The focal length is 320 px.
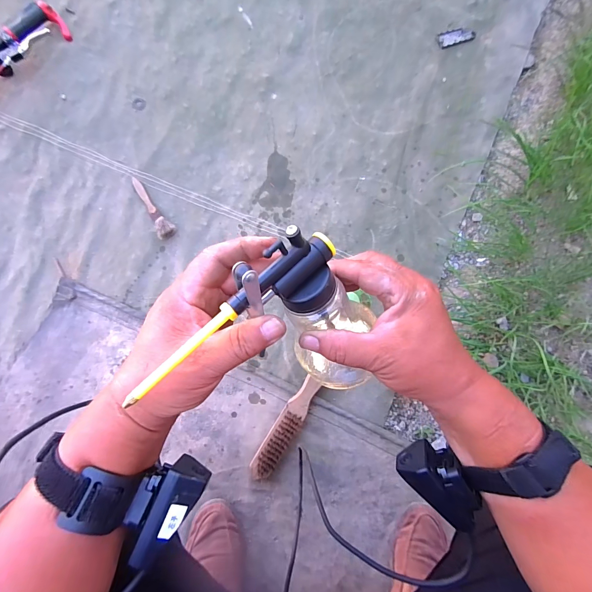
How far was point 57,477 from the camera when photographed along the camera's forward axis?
21.1 cm

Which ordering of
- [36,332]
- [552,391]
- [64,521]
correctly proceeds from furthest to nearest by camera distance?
[36,332] > [552,391] > [64,521]

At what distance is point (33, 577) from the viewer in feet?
0.641

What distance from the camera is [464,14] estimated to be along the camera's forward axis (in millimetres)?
735

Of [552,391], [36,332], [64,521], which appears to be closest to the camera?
[64,521]

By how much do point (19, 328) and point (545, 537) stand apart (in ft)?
2.834

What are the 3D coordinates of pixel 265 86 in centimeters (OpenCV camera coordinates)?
(-6.8, -46.3, 71.6)

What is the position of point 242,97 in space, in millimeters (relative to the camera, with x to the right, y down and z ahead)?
(-117, -436, 713)

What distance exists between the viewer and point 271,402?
2.055 ft

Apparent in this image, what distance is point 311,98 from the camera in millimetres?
712

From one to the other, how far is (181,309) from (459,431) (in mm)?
218

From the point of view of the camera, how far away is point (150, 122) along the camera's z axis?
70.4 centimetres

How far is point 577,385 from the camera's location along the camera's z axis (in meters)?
0.609

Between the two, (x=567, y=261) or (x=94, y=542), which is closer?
(x=94, y=542)

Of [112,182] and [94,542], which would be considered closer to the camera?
[94,542]

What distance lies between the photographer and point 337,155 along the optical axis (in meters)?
0.692

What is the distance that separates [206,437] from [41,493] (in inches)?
17.09

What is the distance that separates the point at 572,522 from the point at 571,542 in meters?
0.012

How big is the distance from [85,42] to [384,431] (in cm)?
103.8

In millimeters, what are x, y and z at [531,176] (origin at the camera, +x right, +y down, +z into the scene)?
(451, -229, 620)

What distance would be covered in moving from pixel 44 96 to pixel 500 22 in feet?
3.360

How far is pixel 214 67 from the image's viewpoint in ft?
2.355
